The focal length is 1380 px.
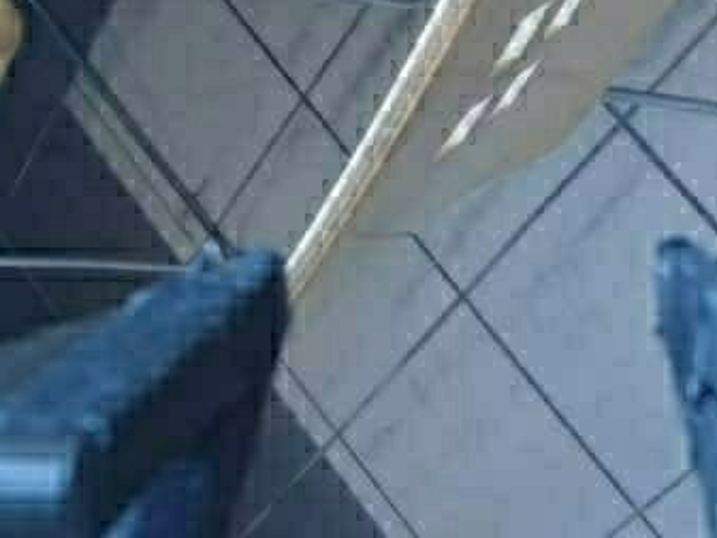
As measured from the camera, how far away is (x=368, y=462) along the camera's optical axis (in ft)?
4.994

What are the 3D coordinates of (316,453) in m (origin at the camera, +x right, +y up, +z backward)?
(-0.045, -0.206, -1.571)

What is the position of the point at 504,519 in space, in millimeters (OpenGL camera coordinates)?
(150, -257, -1421)

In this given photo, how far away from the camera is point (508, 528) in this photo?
4.660ft

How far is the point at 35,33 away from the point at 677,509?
927 mm

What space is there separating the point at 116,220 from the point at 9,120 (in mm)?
203

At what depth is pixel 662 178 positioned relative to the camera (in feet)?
3.842

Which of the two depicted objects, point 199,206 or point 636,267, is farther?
point 199,206

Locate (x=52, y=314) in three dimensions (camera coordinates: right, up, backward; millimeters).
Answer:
(-386, -57, -1813)

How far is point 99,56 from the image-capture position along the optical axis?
5.236 feet

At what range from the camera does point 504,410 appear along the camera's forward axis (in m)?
1.373

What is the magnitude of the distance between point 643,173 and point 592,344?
0.183m

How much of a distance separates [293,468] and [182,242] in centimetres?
28.8

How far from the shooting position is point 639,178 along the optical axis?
1187 mm

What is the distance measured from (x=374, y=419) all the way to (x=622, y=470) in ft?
0.994

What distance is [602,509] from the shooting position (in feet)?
4.374

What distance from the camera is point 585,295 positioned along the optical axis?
1264 mm

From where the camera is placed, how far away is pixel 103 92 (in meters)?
1.610

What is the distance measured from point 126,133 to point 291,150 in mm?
252

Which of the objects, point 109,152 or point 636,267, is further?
point 109,152
